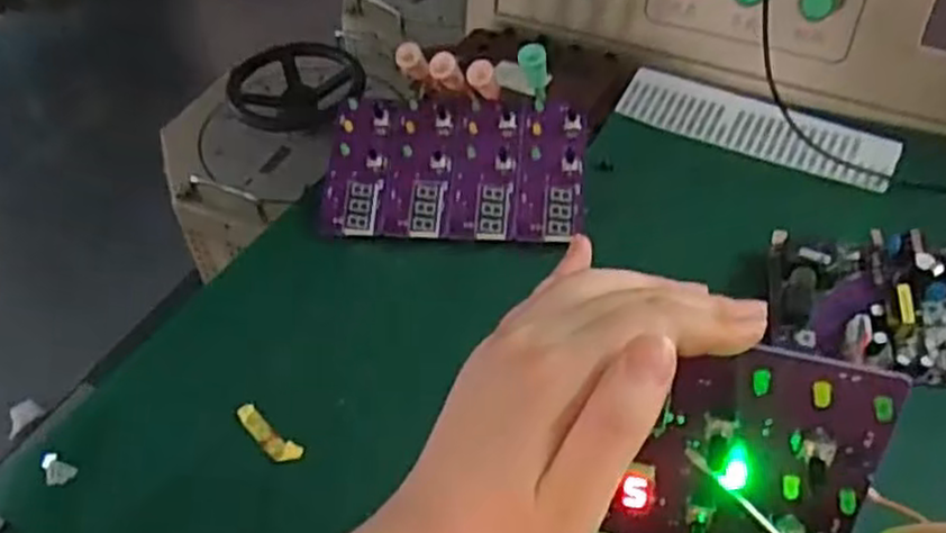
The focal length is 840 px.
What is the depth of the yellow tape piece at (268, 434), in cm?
49.8
